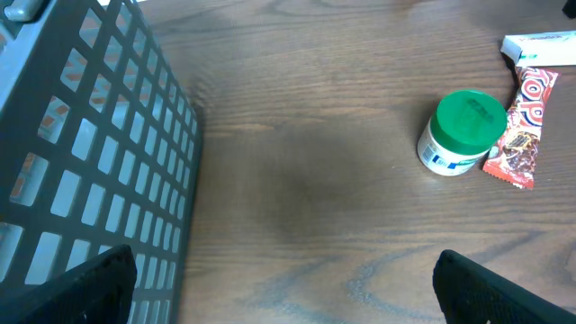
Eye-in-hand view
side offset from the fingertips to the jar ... 17.2 cm right
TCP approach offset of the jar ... 20.1 cm
